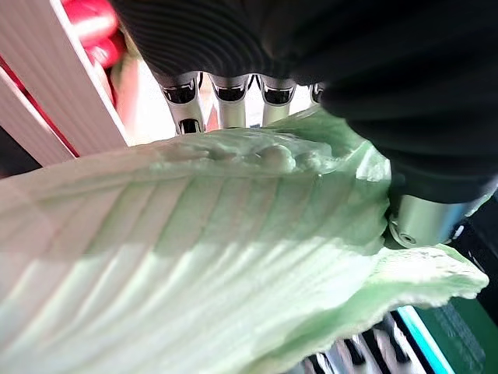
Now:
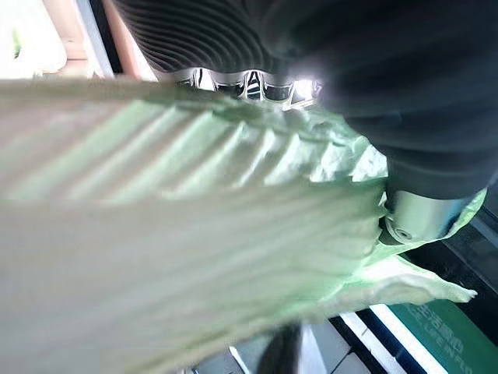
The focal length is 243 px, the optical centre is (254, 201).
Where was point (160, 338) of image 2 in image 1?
out of view
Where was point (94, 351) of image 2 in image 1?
out of view
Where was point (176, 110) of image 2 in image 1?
[322, 240]
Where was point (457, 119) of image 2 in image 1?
on the gripper
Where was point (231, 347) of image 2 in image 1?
out of view
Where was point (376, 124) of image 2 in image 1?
on the gripper
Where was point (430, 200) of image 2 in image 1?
on the gripper
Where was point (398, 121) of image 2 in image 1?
on the gripper
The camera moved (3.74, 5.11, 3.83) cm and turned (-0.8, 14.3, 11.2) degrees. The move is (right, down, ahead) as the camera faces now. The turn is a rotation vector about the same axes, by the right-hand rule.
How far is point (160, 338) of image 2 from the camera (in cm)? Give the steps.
Match in image 1: out of view, so can't triangulate
Depth by eye ≈ 7.6 cm
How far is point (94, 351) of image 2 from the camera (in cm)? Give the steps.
Match in image 1: out of view, so can't triangulate
Depth by eye ≈ 7.4 cm
